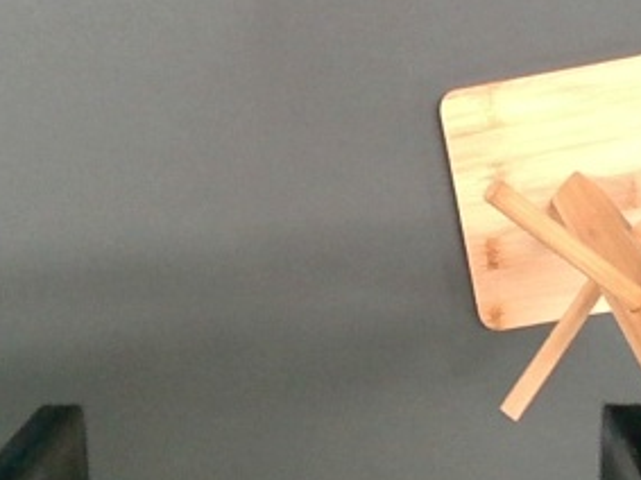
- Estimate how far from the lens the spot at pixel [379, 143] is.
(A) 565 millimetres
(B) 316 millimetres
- A
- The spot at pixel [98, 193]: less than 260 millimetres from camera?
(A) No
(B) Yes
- A
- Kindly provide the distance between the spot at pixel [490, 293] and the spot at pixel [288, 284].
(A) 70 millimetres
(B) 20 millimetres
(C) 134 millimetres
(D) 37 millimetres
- C
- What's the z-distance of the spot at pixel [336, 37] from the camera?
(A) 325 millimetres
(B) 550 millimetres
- B
